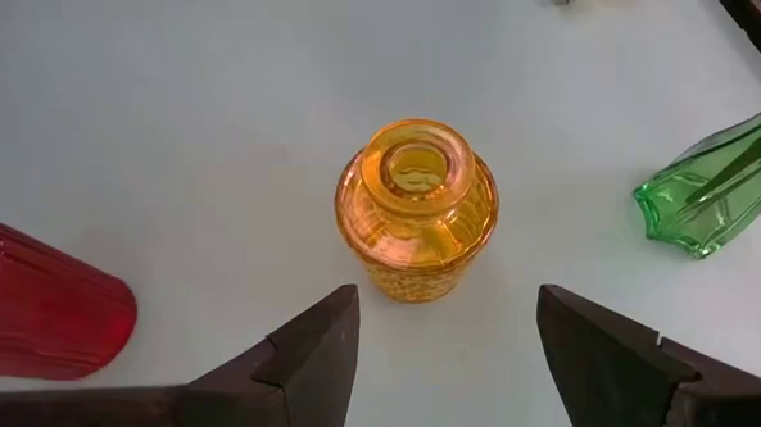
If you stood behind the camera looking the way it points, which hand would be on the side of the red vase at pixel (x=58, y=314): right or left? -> left
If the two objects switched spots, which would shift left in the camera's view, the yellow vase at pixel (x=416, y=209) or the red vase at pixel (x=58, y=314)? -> the yellow vase
